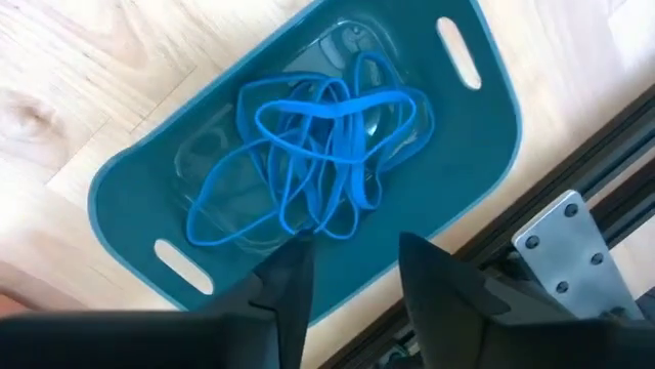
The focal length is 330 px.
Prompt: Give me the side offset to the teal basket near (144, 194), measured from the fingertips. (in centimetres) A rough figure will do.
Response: left by 9 cm

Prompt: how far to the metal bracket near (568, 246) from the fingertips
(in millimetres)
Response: 184 mm

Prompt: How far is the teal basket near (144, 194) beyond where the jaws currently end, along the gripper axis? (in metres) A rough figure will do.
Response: 0.03 m

